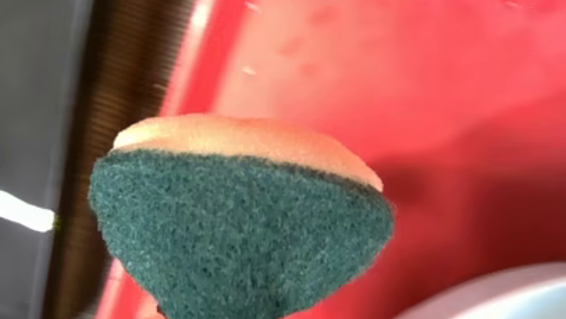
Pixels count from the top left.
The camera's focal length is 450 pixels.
What is the range offset of the surface at (473, 128) behind the surface at (134, 209)?
About 8.8 centimeters
Quick one: depth of the surface at (440, 198)?
About 16.9 centimeters
How far back from the lens is the surface at (314, 197)?
About 7.6 centimeters
